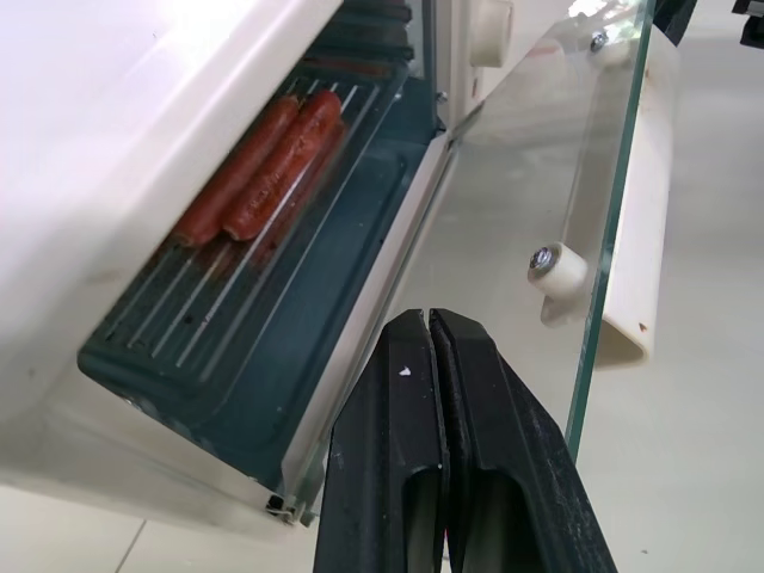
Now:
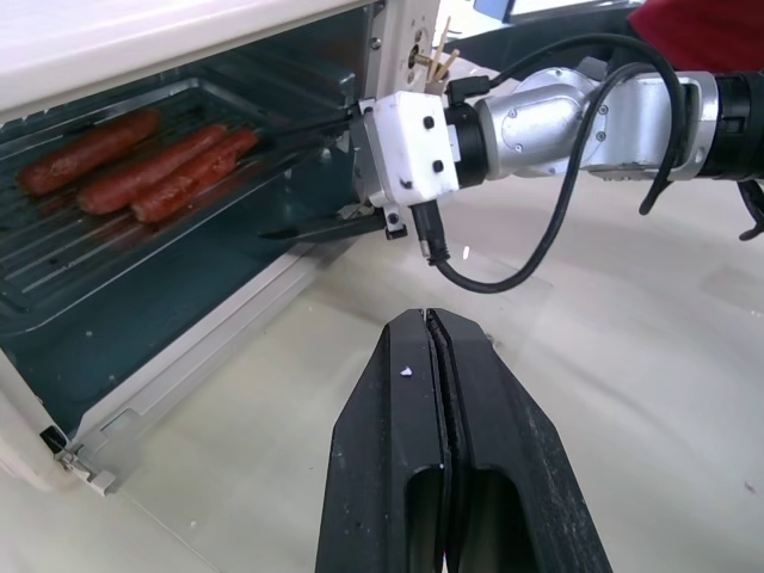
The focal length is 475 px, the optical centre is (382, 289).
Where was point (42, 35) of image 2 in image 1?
[170, 106]
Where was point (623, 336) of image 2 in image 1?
out of view
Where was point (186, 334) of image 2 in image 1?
[341, 345]
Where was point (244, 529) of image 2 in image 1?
hidden
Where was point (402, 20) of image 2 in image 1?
out of view
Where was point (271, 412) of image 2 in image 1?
hidden
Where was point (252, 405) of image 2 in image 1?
hidden
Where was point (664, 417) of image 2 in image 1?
out of view
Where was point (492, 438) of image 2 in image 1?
on the gripper
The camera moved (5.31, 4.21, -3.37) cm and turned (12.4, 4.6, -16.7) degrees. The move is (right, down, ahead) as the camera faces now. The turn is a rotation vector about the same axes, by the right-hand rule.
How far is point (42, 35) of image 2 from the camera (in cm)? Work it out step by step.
In image 1: (170, 106)
Lens distortion: small
Without the rotation = (170, 106) rotated by (-12.4, -4.6, 16.7) degrees = (186, 156)
Disparity in x = 186 - 42 = 144 px
Pixels from centre = 186 - 382 = -196 px
Depth = (focal length * move right - pixels from centre * move ahead) / disparity = (475 * 5.31 - (-196) * (-3.37)) / 144 = (2522.25 - 660.52) / 144 = 1861.73 / 144 = 12.9 cm
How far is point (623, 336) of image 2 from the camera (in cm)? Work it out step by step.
In image 1: out of view, so can't triangulate
Estimated depth ~ 34.2 cm
